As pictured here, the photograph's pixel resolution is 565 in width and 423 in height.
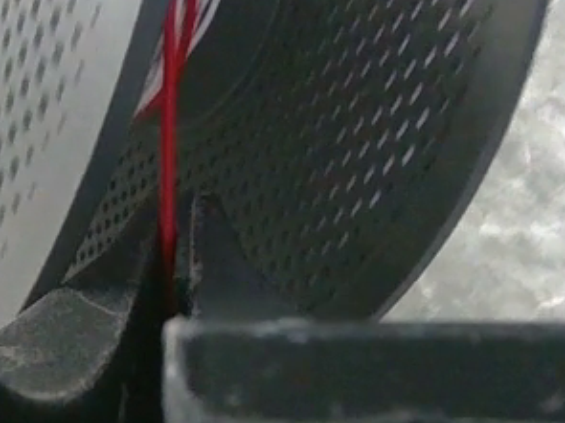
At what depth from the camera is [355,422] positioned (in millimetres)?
33

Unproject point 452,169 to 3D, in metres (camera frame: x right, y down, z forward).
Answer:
(0.027, -0.007, 0.138)

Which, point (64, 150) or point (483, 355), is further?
point (64, 150)

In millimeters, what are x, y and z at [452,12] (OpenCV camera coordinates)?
(29, -34, 142)

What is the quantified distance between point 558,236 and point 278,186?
0.22 metres

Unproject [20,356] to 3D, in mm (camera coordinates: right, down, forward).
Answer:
(-24, 13, 76)

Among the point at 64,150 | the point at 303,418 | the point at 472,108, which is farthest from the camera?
the point at 472,108

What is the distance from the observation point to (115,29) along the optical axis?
0.314ft

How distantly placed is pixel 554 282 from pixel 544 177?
0.175 ft

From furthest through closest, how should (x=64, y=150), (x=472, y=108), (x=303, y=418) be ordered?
(x=472, y=108), (x=64, y=150), (x=303, y=418)

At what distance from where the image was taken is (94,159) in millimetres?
99

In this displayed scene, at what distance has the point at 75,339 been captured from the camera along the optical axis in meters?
0.08

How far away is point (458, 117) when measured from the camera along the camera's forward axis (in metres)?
0.14

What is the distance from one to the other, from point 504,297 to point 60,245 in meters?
0.29

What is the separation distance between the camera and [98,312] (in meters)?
0.09

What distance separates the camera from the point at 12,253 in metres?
0.11

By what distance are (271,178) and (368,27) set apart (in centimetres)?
3.6

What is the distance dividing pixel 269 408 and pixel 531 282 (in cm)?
33.9

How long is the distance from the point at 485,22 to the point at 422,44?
0.01 m

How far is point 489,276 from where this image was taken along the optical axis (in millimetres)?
373

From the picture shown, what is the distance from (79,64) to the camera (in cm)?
10.2

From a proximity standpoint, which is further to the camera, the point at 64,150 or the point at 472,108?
the point at 472,108

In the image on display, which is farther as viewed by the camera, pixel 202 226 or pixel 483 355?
pixel 202 226
